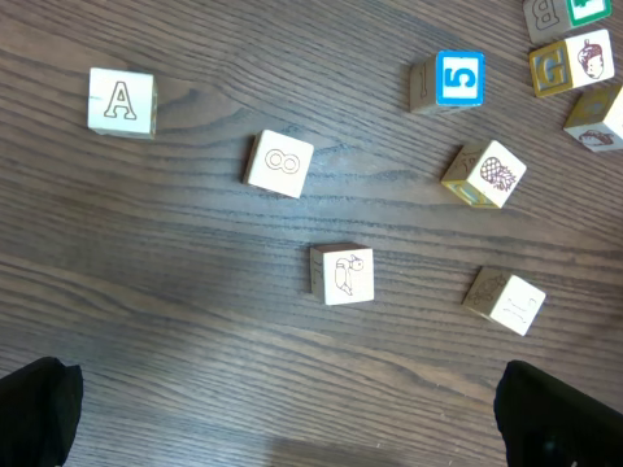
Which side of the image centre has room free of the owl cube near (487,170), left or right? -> left
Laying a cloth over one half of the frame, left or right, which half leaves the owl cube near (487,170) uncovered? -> left
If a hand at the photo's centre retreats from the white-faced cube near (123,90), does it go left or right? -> right
